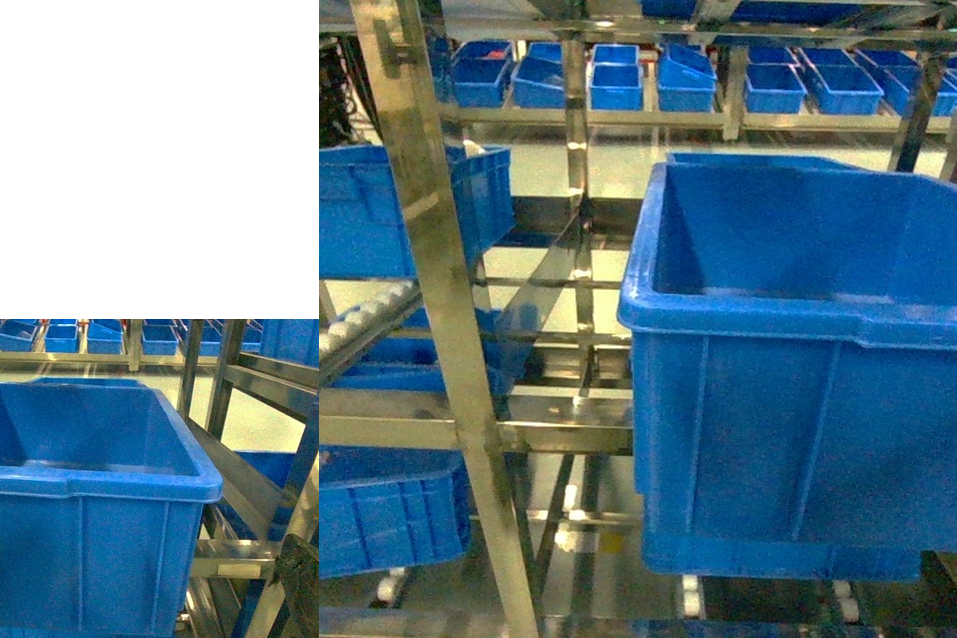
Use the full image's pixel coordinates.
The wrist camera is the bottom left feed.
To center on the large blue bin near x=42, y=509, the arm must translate left.
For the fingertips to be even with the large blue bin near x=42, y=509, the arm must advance 14 cm.
